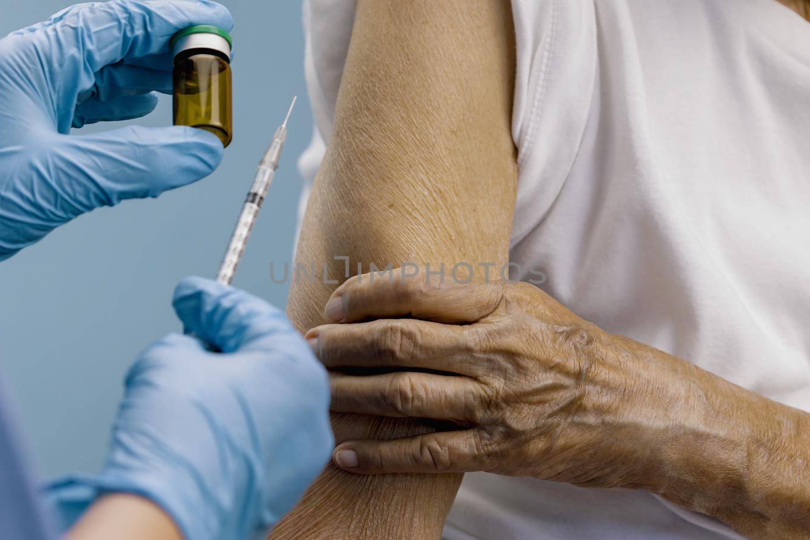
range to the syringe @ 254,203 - 45 cm
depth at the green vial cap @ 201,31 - 45 cm
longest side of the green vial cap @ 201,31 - 2 cm
